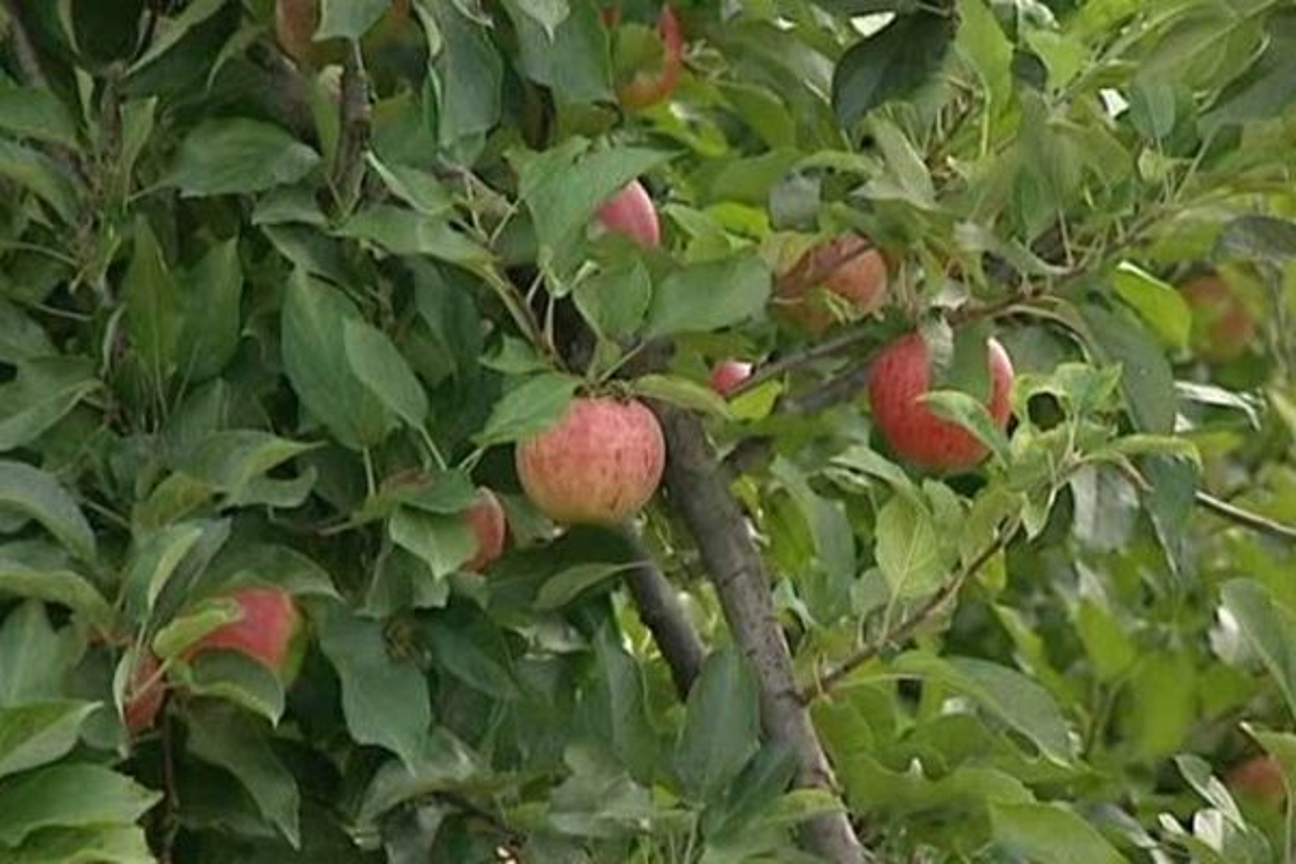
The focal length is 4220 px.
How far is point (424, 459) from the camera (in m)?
1.993
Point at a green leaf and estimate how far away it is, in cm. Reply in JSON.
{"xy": [999, 696], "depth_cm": 206.4}
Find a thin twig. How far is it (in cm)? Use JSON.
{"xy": [906, 623], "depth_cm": 207.7}
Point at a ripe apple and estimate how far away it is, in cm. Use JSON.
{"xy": [919, 420], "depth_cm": 213.3}
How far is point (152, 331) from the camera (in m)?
1.999
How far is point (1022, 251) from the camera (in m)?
2.071
